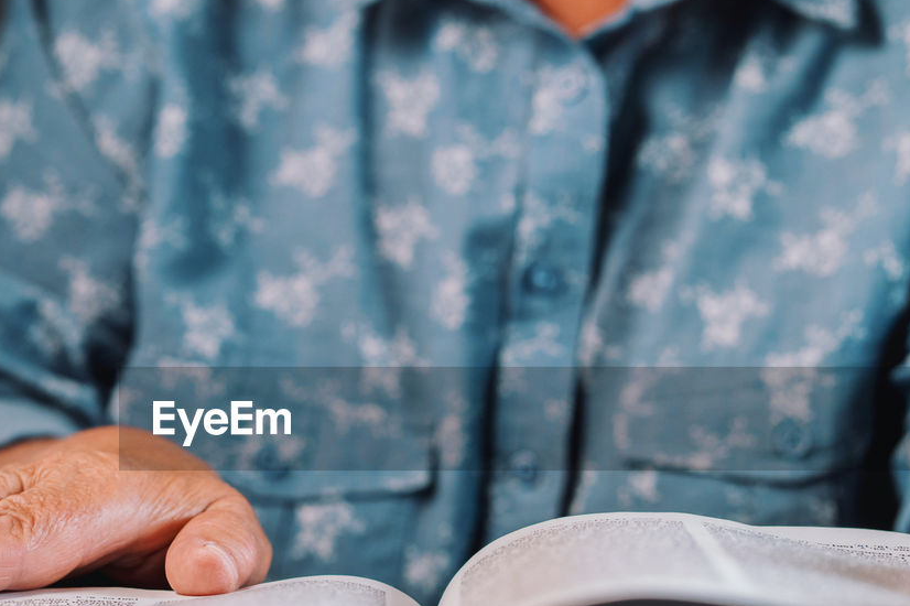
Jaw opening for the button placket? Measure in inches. I'd estimate 1.1 inches.
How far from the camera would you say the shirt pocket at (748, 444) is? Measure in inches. Looks like 18.3 inches.
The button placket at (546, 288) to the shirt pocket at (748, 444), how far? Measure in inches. The distance is about 3.9 inches.
